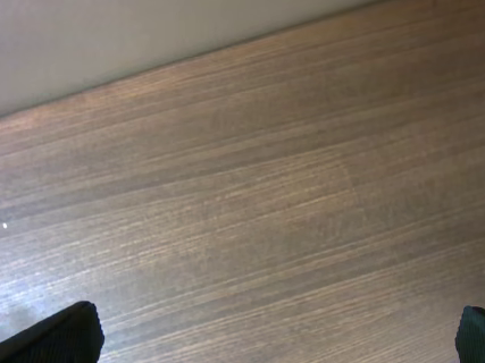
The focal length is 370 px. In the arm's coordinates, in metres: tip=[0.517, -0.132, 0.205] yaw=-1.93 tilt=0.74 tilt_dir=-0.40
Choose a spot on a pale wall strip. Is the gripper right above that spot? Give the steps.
Pale wall strip: at (89, 30)
Where the gripper would land: (269, 310)
Gap right in the picture ≈ -0.154 m
Gap up in the picture ≈ 0.221 m
Picture right, in the arm's axes = (cos(yaw), sin(yaw)) = (cos(-1.93), sin(-1.93)) = (-0.352, -0.936)
Picture up, in the arm's axes = (-sin(yaw), cos(yaw)) = (0.936, -0.352)
Move = gap right · picture right + gap up · picture up = -0.154 · (-0.352, -0.936) + 0.221 · (0.936, -0.352) = (0.261, 0.066) m
New position = tip + move = (0.517, -0.132) + (0.261, 0.066) = (0.778, -0.066) m
Distance to move = √(0.261² + 0.066²) = 0.269 m
Lined up (within 0.02 m)? 0.269 ≥ 0.02, so no
